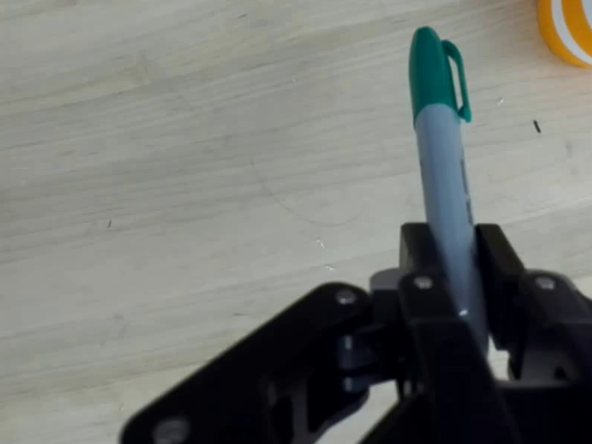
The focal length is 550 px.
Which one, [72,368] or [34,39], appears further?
[72,368]

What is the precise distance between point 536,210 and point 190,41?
0.22 m

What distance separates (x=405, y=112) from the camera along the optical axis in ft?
0.99

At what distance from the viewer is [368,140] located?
1.009 feet

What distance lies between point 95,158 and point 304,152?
0.385ft

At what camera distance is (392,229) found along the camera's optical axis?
317 millimetres

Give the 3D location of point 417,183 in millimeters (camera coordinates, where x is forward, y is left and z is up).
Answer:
(310, -70, 22)

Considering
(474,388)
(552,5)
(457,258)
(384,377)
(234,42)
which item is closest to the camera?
(474,388)

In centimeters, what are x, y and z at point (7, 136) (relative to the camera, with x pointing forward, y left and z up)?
(32.3, 15.8, 4.8)

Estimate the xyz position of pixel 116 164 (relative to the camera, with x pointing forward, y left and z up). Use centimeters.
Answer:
(32.1, 10.0, 3.3)

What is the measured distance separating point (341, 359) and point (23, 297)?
0.918 feet

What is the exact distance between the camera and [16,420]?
1.177ft

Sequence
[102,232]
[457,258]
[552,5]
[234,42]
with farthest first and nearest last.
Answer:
[102,232]
[234,42]
[552,5]
[457,258]

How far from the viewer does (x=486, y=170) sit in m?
0.30

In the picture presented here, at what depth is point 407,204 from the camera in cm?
31.3

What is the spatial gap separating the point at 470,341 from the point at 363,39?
0.23m

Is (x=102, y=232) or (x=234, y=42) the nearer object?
(x=234, y=42)

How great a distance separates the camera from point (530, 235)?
311 mm

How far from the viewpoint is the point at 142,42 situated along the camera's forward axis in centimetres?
30.6

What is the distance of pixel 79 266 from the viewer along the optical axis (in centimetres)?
33.6

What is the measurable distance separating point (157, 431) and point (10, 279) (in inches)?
11.50

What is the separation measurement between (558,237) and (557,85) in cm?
8.8

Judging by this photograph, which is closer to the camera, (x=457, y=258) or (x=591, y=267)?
(x=457, y=258)
